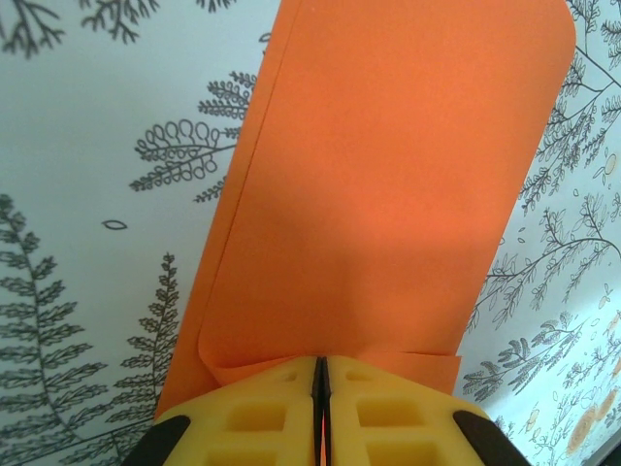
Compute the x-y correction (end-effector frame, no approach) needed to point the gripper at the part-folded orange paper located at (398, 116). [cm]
1.7 cm to the right; 5.8 cm up

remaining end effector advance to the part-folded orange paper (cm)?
2.0 cm

